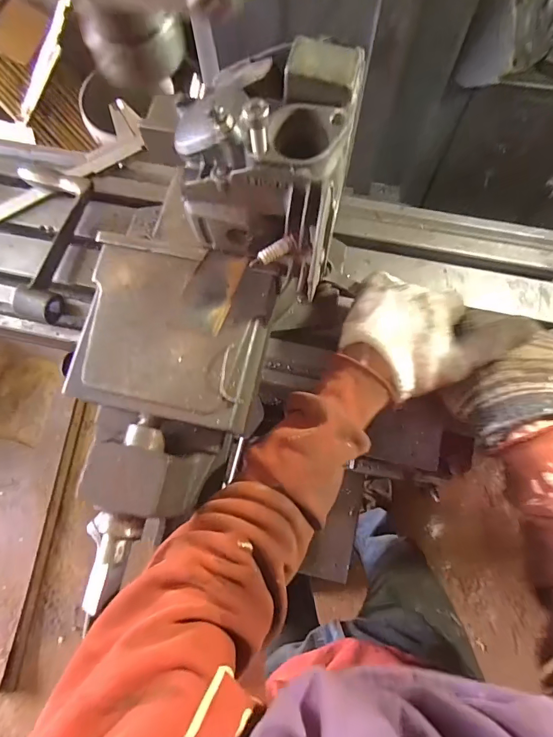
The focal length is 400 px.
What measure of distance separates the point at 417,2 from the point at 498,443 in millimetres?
441

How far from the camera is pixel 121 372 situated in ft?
0.994

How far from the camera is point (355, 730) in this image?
0.656 feet

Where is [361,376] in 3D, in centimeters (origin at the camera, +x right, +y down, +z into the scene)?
(7.3, 0.7, 34.5)

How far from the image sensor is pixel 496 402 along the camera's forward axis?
12.90 inches

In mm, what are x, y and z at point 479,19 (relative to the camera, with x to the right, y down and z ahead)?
(224, -385, 441)

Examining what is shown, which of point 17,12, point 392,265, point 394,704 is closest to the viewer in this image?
point 394,704

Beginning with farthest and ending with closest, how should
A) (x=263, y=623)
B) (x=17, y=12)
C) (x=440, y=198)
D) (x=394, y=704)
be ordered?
(x=17, y=12), (x=440, y=198), (x=263, y=623), (x=394, y=704)

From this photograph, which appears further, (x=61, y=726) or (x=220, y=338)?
(x=220, y=338)

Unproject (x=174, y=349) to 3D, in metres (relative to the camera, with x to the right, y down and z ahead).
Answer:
(-0.078, -0.014, 0.307)

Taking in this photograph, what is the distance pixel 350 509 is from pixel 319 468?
0.309m

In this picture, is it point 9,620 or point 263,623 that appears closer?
point 263,623

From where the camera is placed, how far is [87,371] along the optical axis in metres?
0.307

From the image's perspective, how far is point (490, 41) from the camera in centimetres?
44.4

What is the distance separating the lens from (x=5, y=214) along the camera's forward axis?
488mm

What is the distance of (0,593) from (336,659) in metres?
1.193

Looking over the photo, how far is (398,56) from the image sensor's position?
1.510 ft

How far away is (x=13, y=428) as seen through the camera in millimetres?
1307

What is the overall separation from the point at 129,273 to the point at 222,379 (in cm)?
11.7

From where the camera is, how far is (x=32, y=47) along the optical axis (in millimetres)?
1208

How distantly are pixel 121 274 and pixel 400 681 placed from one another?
1.213ft

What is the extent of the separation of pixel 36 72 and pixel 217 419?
4.916 feet

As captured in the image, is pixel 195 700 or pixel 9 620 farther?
pixel 9 620
